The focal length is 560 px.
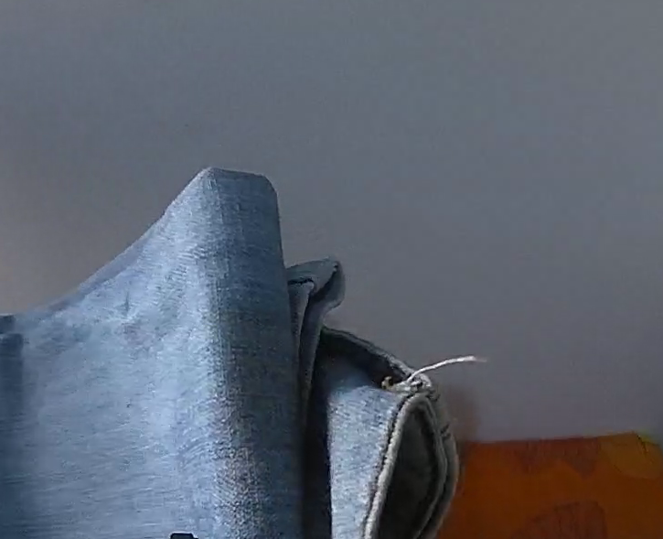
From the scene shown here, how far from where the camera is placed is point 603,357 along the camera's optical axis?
28.4 cm

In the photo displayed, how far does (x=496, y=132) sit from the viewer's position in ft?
0.71

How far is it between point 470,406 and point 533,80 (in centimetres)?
17.5

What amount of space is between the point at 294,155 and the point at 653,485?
0.911 feet

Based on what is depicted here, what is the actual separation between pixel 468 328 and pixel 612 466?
0.14m

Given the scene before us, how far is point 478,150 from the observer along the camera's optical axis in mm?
221

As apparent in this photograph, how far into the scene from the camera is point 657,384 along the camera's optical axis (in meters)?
0.30

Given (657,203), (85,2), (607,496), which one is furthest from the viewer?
(607,496)

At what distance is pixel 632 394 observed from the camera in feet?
0.99

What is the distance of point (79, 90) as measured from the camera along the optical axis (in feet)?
0.63

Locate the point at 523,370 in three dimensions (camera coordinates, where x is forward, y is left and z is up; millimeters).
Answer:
(285, -102, -48)

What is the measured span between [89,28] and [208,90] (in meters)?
0.05

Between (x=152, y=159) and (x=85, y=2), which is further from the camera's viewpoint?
(x=152, y=159)

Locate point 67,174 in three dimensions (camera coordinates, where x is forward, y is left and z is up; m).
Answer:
(0.210, 0.103, 0.042)

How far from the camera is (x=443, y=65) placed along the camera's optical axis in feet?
0.67

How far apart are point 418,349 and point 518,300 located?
5.5 cm

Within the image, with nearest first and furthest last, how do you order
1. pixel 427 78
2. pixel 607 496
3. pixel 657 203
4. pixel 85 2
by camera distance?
pixel 85 2 → pixel 427 78 → pixel 657 203 → pixel 607 496

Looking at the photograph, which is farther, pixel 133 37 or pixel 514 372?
pixel 514 372

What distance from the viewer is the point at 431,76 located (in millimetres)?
204

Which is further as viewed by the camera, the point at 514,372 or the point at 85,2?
the point at 514,372

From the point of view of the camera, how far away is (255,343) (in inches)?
3.91

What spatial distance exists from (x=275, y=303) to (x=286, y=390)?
17mm

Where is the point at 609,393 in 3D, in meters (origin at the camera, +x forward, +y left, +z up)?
(0.300, -0.165, -0.062)
